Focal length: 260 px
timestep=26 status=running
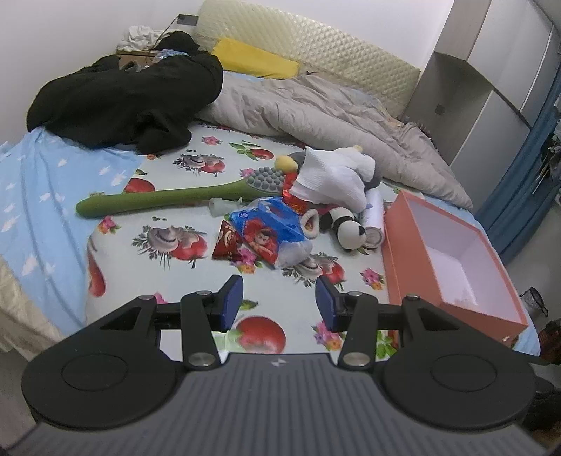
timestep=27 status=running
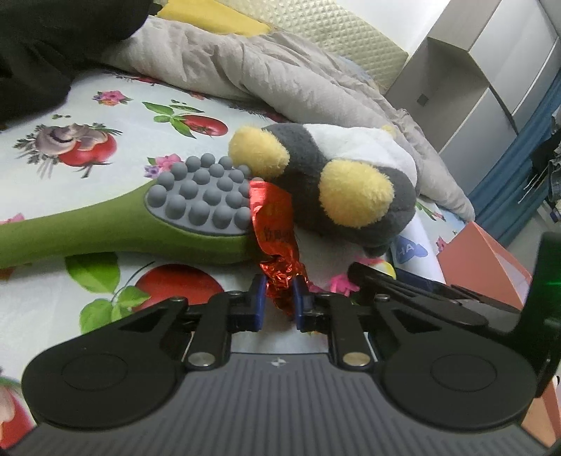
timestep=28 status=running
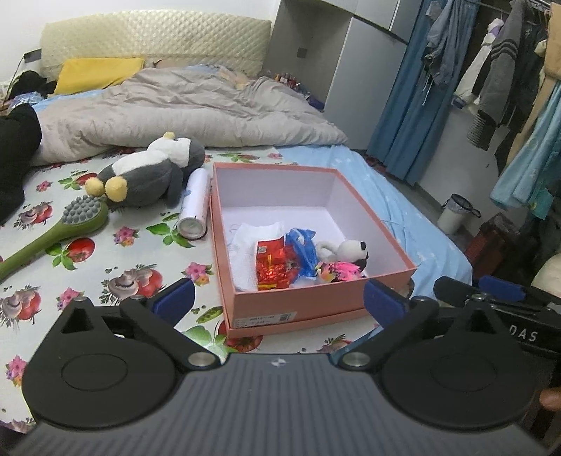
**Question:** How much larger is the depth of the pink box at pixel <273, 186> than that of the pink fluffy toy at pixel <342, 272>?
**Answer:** 222 mm

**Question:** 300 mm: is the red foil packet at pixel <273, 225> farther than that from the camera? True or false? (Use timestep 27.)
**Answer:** false

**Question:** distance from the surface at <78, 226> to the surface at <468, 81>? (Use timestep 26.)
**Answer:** 2641 mm

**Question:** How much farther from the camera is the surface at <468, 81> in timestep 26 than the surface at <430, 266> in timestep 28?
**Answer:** 999 mm

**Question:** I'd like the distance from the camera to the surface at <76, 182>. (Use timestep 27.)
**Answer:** 174 mm

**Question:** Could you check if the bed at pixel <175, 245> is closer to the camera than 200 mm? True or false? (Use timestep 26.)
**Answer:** false

